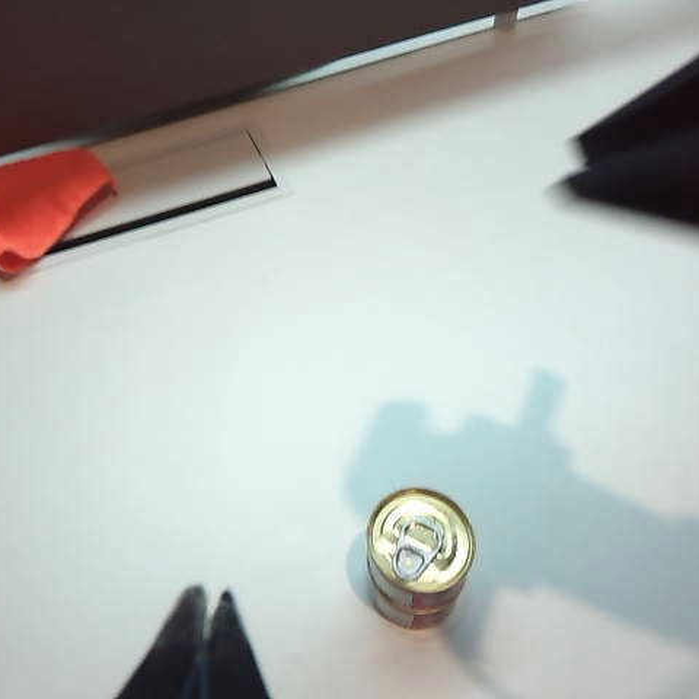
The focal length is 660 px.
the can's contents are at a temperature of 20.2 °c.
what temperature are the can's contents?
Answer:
the can's contents are at 20.2 °c.
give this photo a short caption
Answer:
small can on a white table
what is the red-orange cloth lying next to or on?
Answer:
the cloth is lying partly over the rectangular panel in the white surface.
How far ahead of the fingertips is the pull-tab lid @ [421, 543], measured along the gripper's pointing direction? In meters, please. A rough figure will do.
Answer:
0.18
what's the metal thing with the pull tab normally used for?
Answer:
holding a drink or food
